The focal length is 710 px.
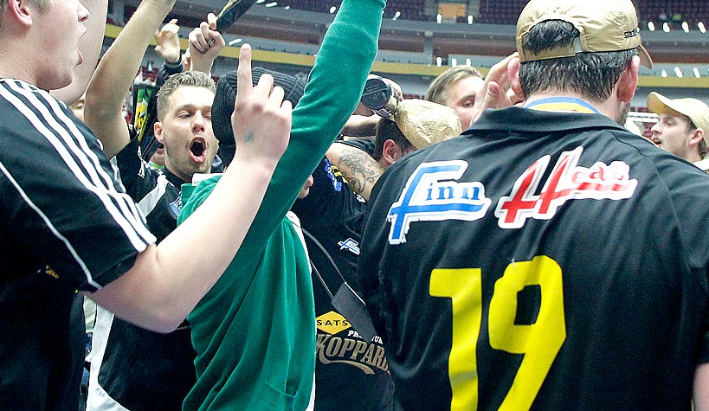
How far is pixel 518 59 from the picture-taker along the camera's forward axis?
1613 millimetres

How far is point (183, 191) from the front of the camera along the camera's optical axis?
217cm

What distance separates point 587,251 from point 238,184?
24.7 inches

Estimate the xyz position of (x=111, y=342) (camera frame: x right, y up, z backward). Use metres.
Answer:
(-0.70, -0.39, -2.02)

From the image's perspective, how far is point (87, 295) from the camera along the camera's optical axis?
4.09 feet

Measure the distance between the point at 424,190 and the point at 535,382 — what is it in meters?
0.43

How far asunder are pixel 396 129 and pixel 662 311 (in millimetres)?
1472

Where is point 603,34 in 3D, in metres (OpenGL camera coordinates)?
(0.50, 0.34, -1.42)

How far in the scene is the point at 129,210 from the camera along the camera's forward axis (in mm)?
1225

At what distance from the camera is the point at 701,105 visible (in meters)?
3.99

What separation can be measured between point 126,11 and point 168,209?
28.2 m

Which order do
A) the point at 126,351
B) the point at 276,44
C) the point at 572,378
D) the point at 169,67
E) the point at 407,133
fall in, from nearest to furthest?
1. the point at 572,378
2. the point at 126,351
3. the point at 407,133
4. the point at 169,67
5. the point at 276,44

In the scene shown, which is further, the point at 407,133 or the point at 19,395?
the point at 407,133

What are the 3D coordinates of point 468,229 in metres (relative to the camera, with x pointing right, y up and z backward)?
(0.22, -0.05, -1.38)

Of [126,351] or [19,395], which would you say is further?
[126,351]

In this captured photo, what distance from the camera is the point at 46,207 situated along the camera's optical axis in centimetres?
116

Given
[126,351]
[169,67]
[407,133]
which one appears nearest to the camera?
[126,351]

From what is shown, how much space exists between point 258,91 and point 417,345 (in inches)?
24.1

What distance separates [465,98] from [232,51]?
81.2ft

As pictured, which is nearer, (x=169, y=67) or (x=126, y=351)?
(x=126, y=351)

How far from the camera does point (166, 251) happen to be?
4.01ft

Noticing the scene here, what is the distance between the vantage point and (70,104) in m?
2.18

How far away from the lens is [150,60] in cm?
2780
